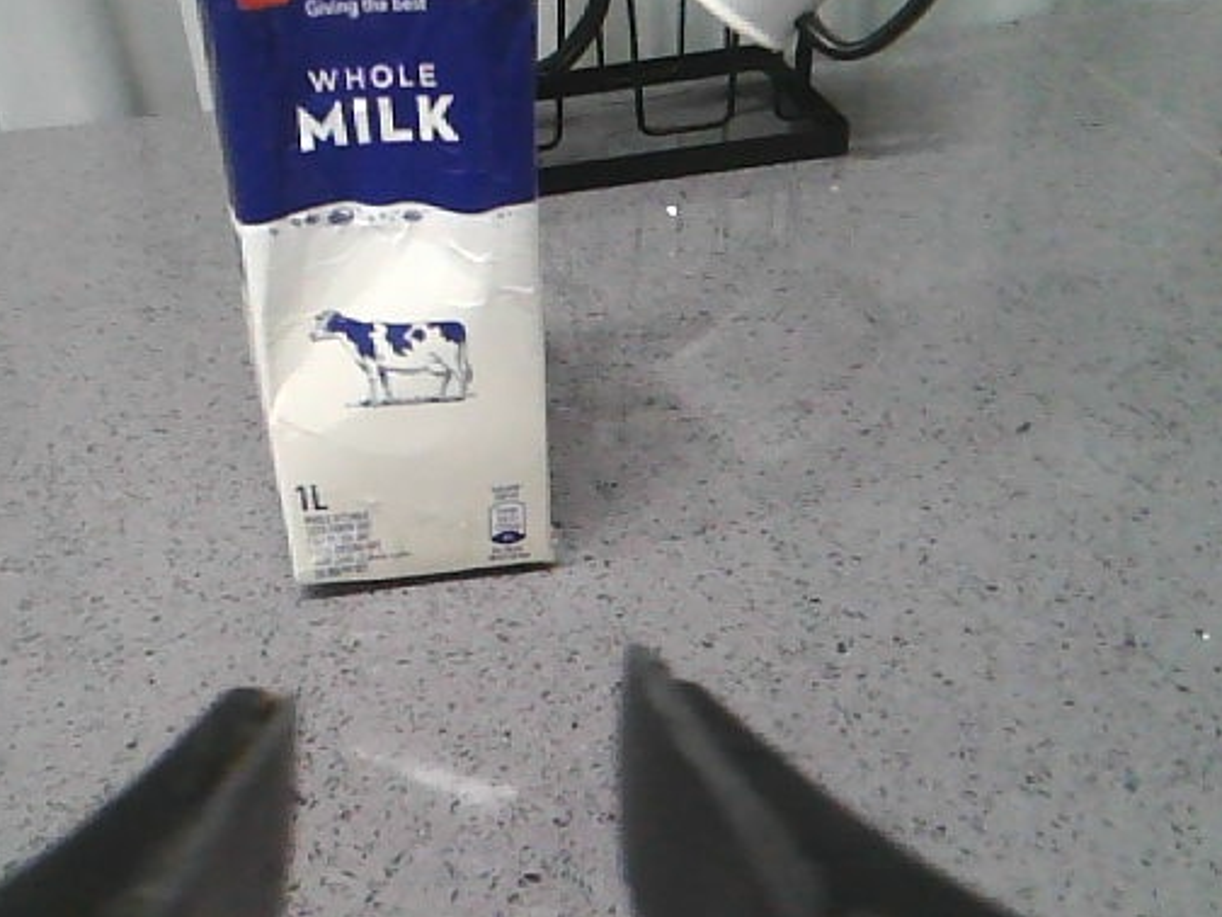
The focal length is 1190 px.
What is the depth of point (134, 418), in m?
0.430
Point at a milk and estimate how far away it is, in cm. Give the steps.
Position in the image: (386, 275)
Edge pixels: (244, 272), (540, 261)
Span in the image = √((540 − 244)² + (272 − 261)²) = 296 px
True span ≈ 7.0 cm
Distance from the camera = focal length × true span / span in the image = 1190 × 7.0 / 296 = 28.1 cm
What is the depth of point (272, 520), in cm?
37.2
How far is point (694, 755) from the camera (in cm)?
9.9
